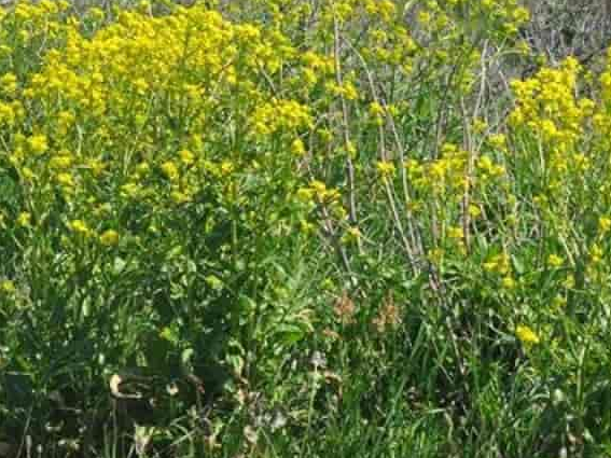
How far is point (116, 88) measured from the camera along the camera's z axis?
6687mm

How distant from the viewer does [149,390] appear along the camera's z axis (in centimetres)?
620

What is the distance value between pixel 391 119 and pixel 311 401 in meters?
0.91

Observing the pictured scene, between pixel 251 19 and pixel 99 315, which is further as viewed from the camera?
pixel 251 19

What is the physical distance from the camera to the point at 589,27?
17.6m

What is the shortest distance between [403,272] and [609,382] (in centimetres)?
98

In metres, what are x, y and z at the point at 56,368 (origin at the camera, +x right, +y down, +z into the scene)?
(-0.58, 0.32, 6.09)

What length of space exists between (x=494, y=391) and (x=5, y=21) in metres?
3.64

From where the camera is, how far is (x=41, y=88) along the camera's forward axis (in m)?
6.70

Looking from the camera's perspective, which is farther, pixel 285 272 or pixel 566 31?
pixel 566 31

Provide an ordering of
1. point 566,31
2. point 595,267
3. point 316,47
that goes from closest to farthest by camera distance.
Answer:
point 595,267 → point 316,47 → point 566,31

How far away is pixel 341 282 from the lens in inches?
263

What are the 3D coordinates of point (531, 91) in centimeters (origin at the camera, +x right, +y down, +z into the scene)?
(58, -35, 668)

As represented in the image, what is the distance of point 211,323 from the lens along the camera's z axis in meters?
6.06

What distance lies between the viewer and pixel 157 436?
20.1 feet

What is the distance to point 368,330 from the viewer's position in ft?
21.1

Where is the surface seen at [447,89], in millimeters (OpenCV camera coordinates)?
(399, -390, 7301)

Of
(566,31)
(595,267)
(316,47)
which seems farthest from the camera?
(566,31)

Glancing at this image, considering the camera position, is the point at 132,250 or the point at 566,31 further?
the point at 566,31

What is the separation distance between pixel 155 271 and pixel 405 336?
2.41ft

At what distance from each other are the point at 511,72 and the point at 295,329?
7008 mm

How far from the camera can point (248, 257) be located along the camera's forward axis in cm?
596

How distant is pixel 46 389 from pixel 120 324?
10.0 inches
